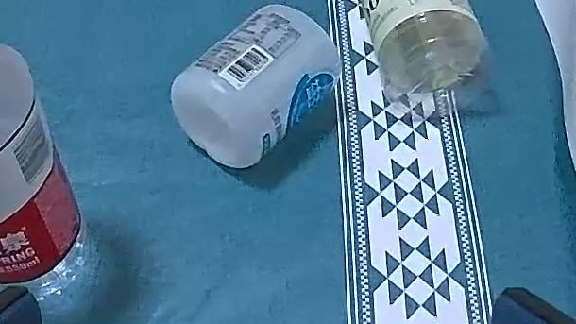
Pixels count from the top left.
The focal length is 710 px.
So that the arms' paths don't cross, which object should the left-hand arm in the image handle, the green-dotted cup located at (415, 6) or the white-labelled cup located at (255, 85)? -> the white-labelled cup
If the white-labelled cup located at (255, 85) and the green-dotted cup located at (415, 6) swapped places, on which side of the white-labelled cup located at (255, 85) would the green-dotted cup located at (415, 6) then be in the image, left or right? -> left
